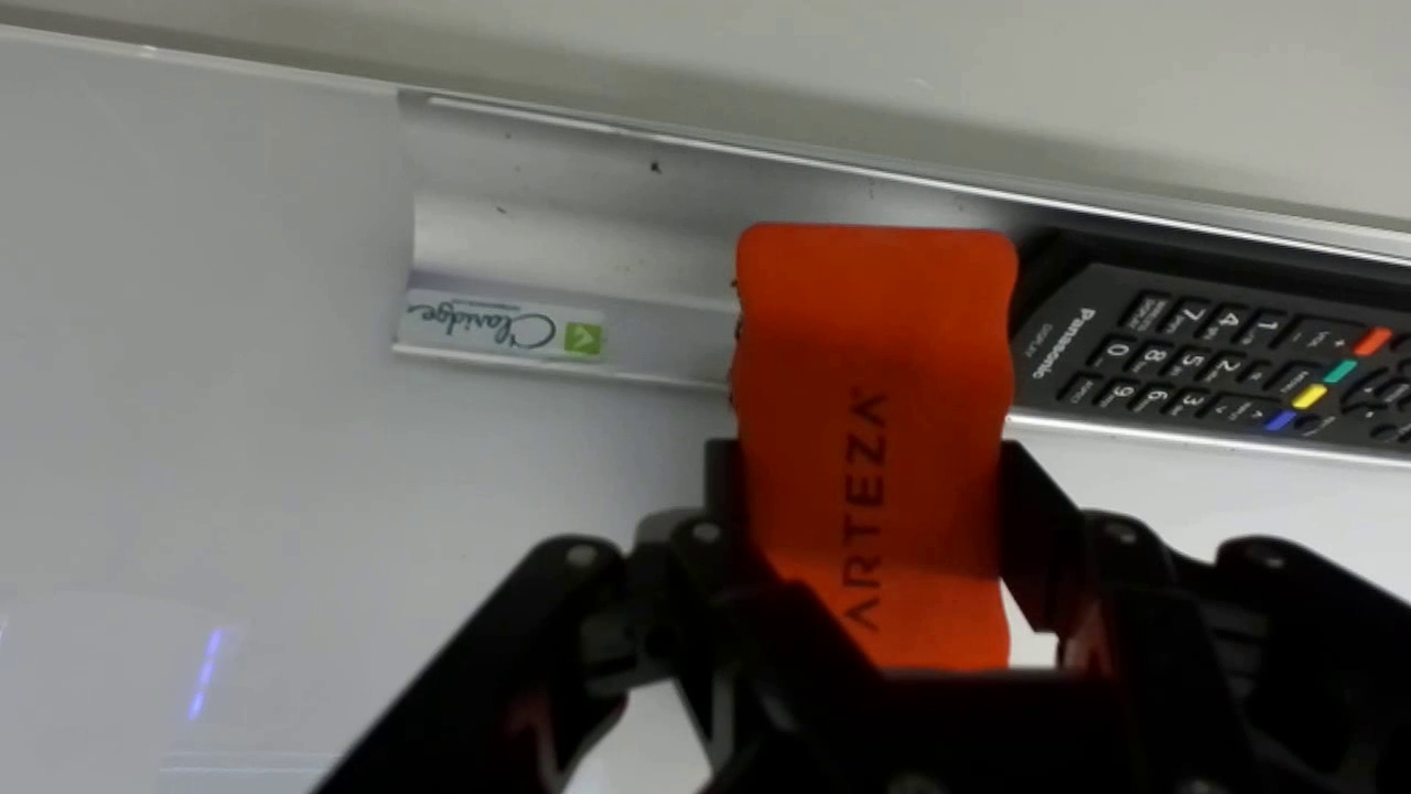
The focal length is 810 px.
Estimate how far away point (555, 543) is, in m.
0.119
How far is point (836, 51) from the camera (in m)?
0.196
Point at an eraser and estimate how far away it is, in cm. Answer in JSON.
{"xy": [878, 363], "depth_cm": 15.7}
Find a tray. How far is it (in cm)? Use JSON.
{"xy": [551, 242], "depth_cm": 20.6}
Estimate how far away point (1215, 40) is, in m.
0.202
